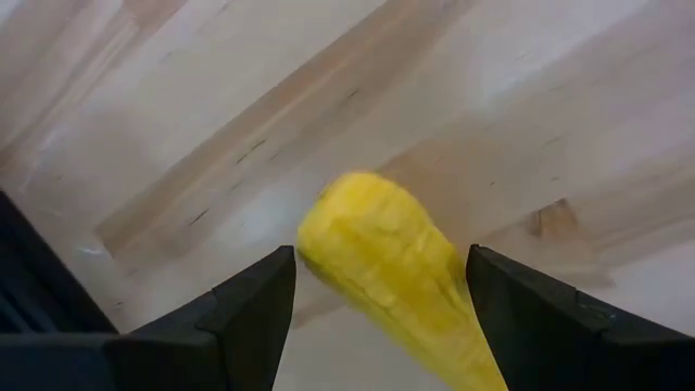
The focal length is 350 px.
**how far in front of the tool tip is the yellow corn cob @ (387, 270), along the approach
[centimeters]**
0.8 cm.

